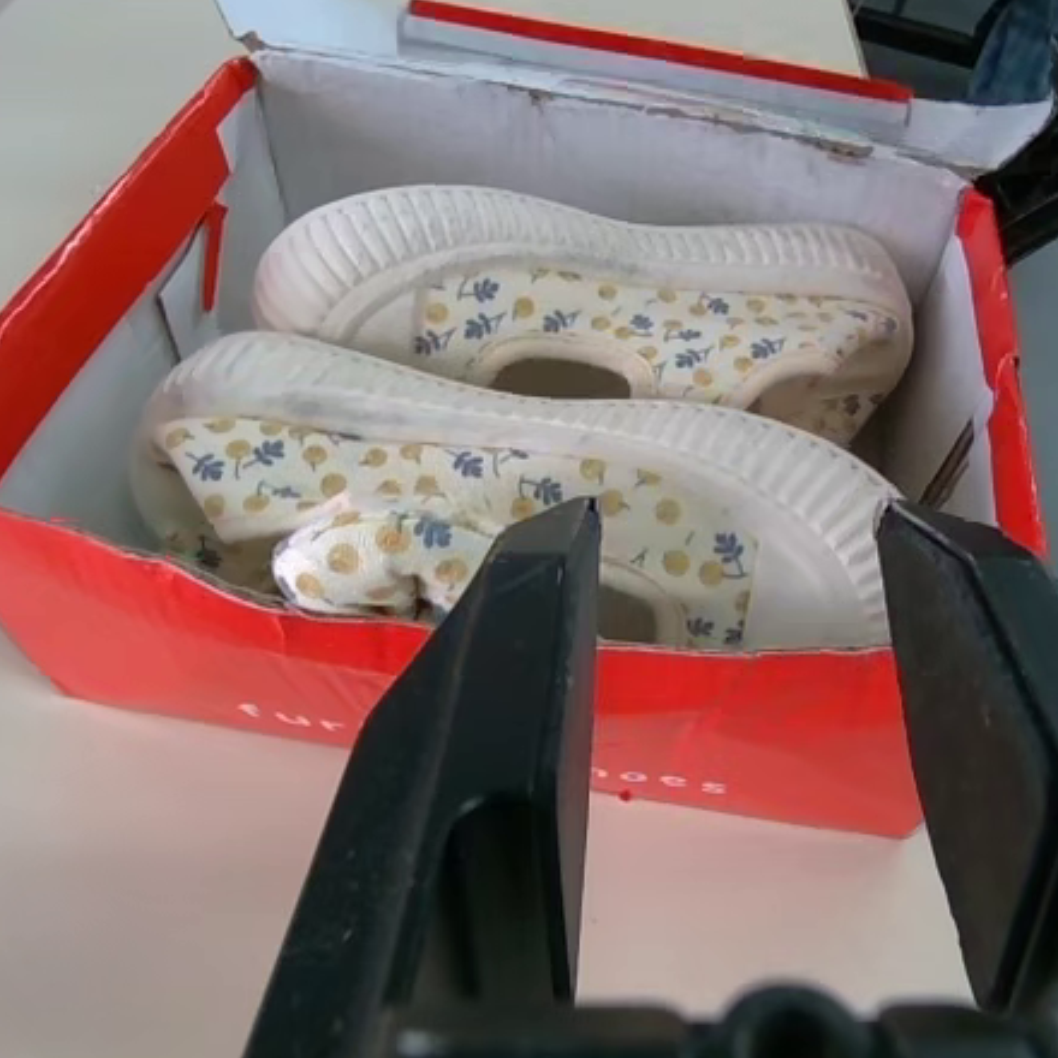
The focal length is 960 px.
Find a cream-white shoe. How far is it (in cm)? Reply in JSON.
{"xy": [470, 284], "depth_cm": 21.3}
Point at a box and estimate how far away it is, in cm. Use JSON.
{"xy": [354, 97], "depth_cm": 24.6}
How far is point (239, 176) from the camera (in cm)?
24.6
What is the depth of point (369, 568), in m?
0.15
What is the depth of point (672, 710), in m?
0.18
